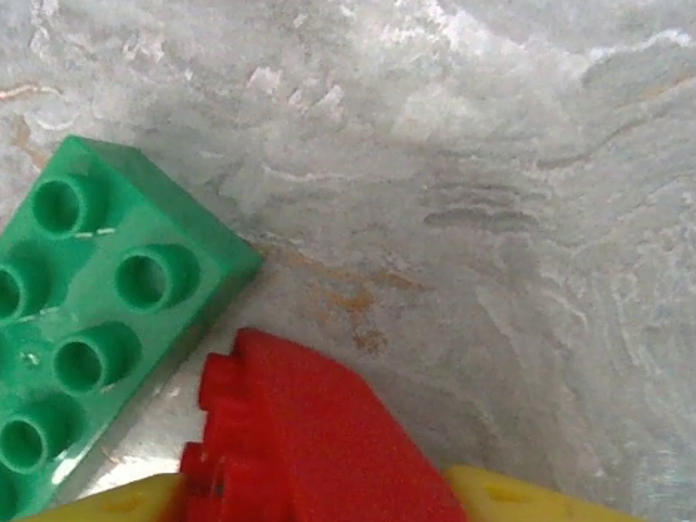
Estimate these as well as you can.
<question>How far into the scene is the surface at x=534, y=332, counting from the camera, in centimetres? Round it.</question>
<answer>I'd estimate 9 centimetres.</answer>
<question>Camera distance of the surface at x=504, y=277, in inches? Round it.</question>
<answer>About 4 inches.</answer>
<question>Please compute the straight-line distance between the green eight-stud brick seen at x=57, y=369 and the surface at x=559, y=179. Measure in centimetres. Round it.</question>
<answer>Somewhere around 8 centimetres.</answer>
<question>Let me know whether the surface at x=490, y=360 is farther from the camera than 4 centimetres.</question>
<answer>Yes</answer>
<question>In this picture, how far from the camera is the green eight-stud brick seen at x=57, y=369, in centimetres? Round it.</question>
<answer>8 centimetres, roughly.</answer>
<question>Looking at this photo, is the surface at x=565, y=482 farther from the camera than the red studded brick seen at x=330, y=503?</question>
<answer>Yes</answer>
